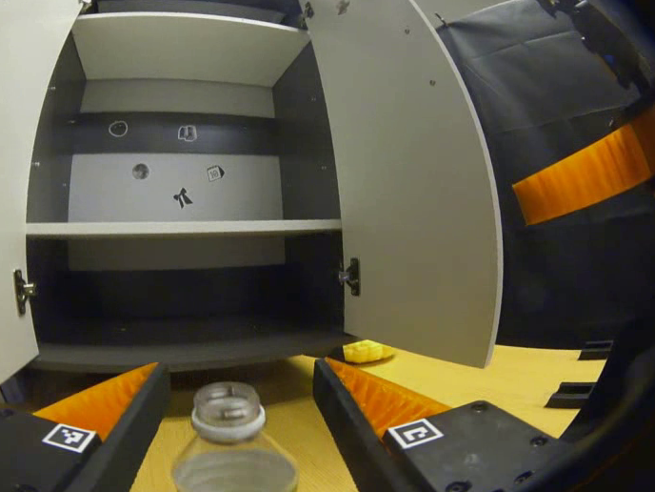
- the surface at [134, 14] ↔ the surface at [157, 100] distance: 11 in.
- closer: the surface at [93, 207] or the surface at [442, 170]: The surface at [442, 170].
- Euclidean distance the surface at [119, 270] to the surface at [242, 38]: 25 in.
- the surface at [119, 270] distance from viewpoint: 20 in.
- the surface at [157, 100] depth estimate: 23 in.
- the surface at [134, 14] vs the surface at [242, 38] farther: The surface at [242, 38].
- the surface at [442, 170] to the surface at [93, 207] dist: 26 in.
